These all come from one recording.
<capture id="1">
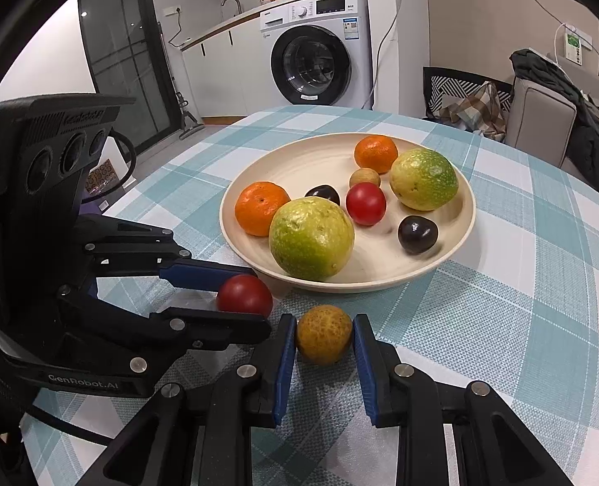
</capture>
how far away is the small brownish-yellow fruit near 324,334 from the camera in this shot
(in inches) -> Looking through the camera, the small brownish-yellow fruit near 324,334 is about 4.1 inches away.
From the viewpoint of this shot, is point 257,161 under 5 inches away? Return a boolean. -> false
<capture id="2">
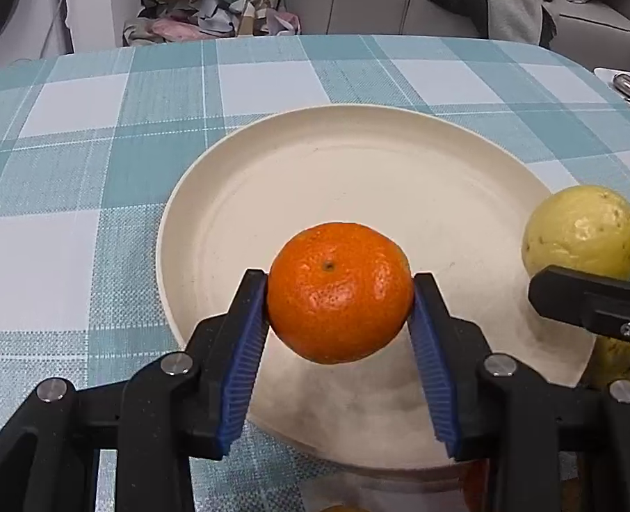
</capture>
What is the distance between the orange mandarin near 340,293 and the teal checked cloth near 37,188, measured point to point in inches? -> The teal checked cloth near 37,188 lies at a distance from the orange mandarin near 340,293 of about 7.9 inches.
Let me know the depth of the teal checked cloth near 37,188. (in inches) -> From the lens, the teal checked cloth near 37,188 is about 8.2 inches away.
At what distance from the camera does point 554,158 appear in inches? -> Point 554,158 has a depth from the camera of 10.6 inches.
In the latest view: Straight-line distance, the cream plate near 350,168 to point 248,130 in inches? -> The straight-line distance between the cream plate near 350,168 and point 248,130 is 2.4 inches.
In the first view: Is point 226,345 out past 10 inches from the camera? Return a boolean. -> false
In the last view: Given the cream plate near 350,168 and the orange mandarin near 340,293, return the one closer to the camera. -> Of the cream plate near 350,168 and the orange mandarin near 340,293, the camera is closer to the orange mandarin.
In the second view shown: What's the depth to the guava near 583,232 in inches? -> The guava near 583,232 appears at a camera distance of 4.9 inches.
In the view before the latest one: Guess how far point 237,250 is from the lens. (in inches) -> The estimated depth of point 237,250 from the camera is 6.0 inches.
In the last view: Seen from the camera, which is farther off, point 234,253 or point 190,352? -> Seen from the camera, of point 234,253 and point 190,352 the further one is point 234,253.
